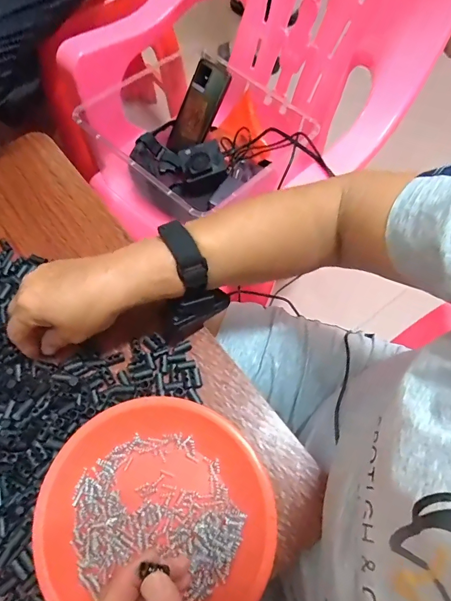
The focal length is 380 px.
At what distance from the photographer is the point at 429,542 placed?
0.636 feet

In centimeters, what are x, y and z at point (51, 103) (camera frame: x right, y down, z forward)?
(-36.5, -41.1, 81.8)

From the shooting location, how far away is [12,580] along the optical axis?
0.298 metres

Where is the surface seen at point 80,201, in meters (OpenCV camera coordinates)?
(-0.176, -0.119, 0.465)

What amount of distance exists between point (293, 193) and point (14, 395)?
1.055 ft

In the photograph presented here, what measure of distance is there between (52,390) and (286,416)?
0.266 metres

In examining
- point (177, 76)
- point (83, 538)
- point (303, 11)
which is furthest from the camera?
point (177, 76)

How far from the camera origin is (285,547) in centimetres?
32.0

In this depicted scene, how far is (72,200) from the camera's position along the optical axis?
466 millimetres

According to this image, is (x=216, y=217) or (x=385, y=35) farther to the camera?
(x=385, y=35)

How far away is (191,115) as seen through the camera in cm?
76.5

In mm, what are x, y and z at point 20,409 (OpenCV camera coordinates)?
(-196, 105, 349)

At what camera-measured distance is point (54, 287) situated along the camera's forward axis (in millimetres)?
314

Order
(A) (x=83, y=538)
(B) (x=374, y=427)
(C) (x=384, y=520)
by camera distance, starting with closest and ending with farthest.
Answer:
(C) (x=384, y=520) < (B) (x=374, y=427) < (A) (x=83, y=538)

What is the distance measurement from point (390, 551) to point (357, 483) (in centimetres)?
5.5

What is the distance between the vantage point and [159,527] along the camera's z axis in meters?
0.316

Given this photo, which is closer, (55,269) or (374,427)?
(374,427)

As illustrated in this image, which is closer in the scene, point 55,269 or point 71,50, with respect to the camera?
point 55,269

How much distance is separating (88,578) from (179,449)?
125 mm

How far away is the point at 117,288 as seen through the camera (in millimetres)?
323

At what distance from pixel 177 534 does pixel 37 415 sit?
166mm

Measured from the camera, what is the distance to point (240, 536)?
30.8 cm

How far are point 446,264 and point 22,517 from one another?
387mm
